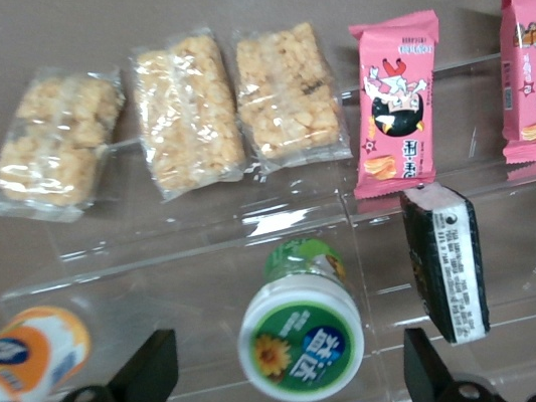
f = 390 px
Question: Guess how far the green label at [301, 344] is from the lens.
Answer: 16.6 cm

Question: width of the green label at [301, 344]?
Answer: 4.4 cm

